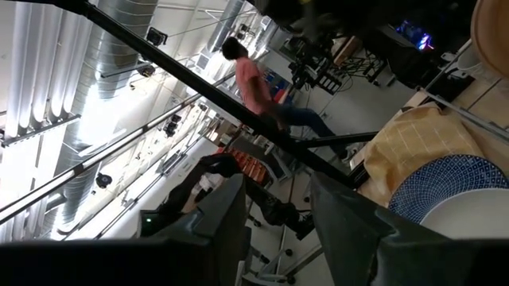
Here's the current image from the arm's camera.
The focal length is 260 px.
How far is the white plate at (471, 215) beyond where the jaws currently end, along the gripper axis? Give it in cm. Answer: Roughly 21.2 centimeters.
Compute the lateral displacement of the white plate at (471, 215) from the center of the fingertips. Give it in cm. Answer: 30.2 centimeters right.
